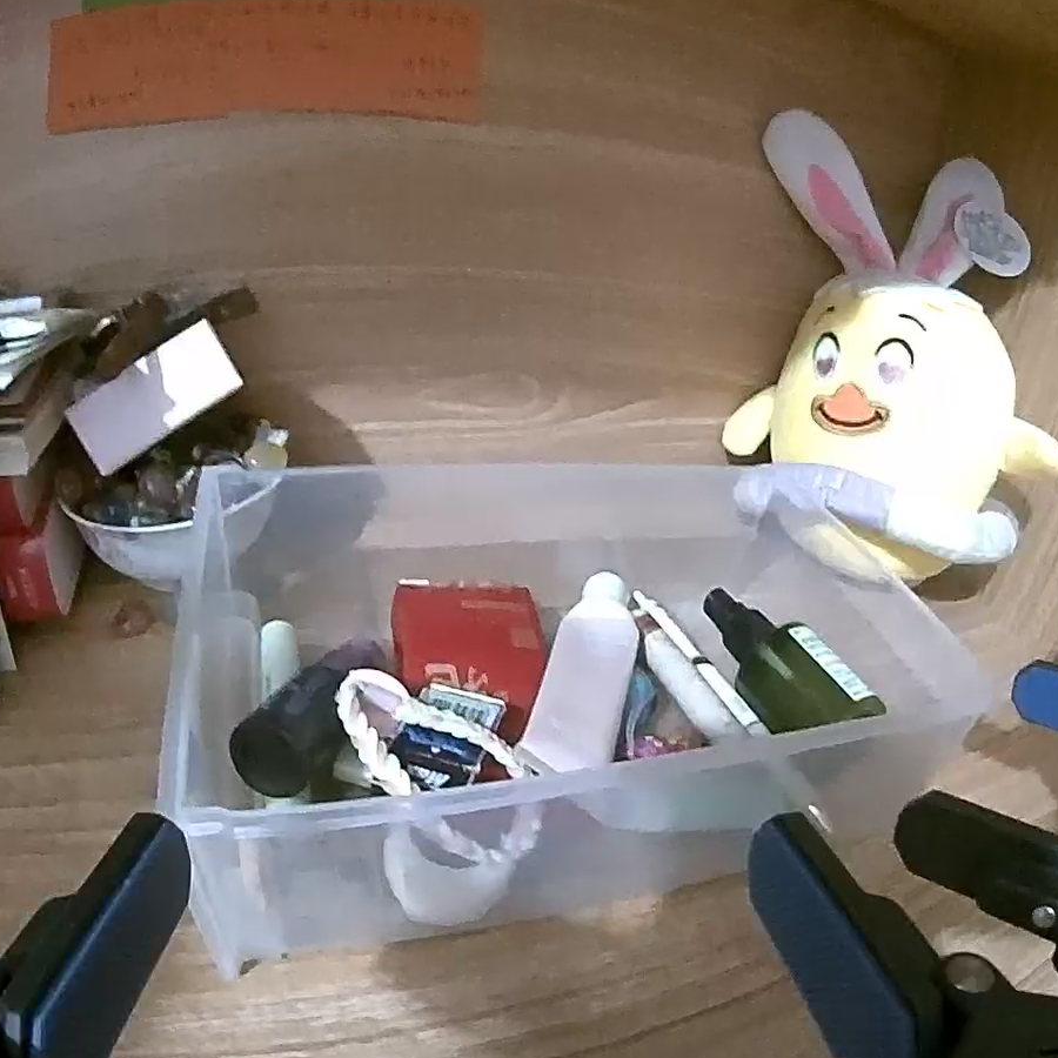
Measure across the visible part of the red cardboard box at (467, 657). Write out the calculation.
Real size ~ 5.5 cm
Endpoints: (394, 654), (545, 662)
Size in the image = sqrt((545 - 394)**2 + (662 - 654)**2) = 151 px
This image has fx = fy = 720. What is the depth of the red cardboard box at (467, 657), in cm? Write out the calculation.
Distance = focal length * real size / size in the image = 720 * 5.5 / 151 = 26.2 cm
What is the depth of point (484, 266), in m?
0.342
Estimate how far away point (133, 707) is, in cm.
26.1
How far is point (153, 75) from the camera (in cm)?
23.5
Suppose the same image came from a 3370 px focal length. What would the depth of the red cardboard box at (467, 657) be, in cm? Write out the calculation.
Distance = focal length * real size / size in the image = 3370 * 5.5 / 151 = 122.7 cm
